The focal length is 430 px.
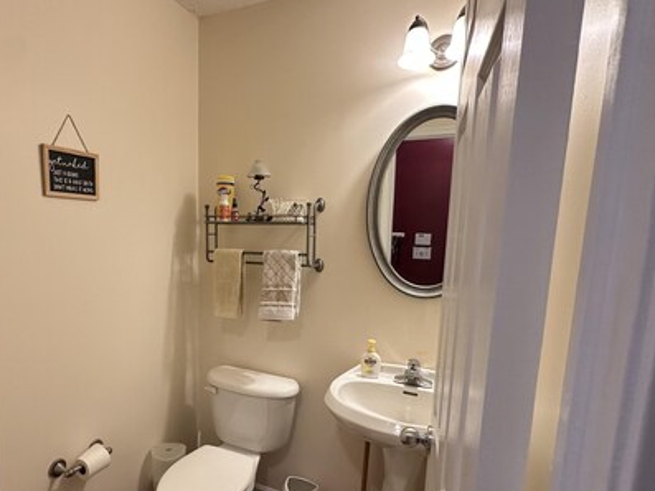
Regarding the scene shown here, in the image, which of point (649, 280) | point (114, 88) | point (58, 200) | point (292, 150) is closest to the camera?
point (649, 280)

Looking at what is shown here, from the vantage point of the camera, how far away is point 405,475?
5.20 ft

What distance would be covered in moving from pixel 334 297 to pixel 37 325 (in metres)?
1.20

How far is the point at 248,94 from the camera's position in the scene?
210 cm

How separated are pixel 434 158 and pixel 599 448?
1.64 meters

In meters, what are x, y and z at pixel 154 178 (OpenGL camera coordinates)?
(-0.79, 0.29, -1.90)

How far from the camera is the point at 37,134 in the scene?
1.39m

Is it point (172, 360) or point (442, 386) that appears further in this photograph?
point (172, 360)

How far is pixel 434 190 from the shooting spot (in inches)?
72.8

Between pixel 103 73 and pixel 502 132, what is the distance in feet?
5.49

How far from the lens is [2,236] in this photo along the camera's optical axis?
4.14 feet

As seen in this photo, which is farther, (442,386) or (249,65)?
(249,65)

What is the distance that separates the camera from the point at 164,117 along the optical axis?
1.97m

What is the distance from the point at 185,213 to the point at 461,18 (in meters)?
1.38

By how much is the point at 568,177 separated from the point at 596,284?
6.2 inches

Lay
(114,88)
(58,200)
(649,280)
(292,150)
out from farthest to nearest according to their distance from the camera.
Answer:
(292,150) → (114,88) → (58,200) → (649,280)

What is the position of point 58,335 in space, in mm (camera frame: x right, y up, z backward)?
(-1001, -332, -1442)

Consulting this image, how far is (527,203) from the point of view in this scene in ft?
1.29

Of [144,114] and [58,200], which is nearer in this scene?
[58,200]

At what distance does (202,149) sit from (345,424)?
1.50 meters

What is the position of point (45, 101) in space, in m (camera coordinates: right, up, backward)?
(-0.96, 0.49, -1.42)

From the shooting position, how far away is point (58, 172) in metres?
1.44

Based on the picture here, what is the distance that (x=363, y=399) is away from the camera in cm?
174
